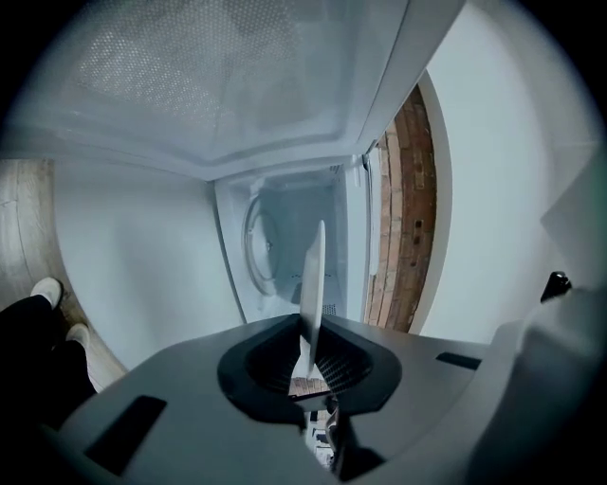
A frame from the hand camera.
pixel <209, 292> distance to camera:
199mm
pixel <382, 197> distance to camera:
544mm
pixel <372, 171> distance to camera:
174mm
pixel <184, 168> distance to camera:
145mm
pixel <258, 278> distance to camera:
283mm
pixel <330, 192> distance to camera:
420mm
